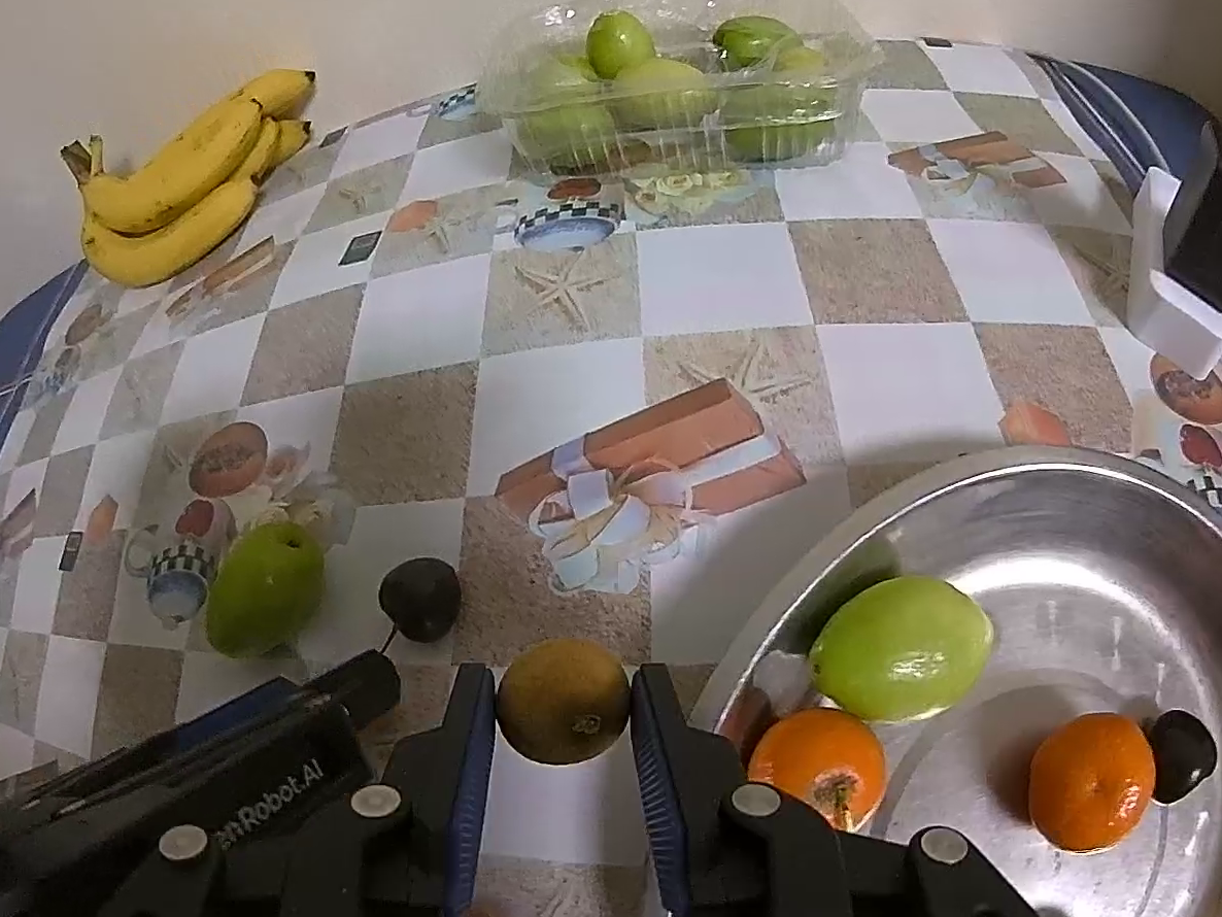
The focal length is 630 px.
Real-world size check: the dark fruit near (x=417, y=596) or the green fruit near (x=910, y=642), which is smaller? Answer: the dark fruit
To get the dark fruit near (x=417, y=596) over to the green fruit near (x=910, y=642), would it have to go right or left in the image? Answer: right
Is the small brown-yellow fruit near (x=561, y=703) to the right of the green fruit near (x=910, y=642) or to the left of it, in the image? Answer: left
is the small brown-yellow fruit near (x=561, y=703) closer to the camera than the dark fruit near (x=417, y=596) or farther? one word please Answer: closer
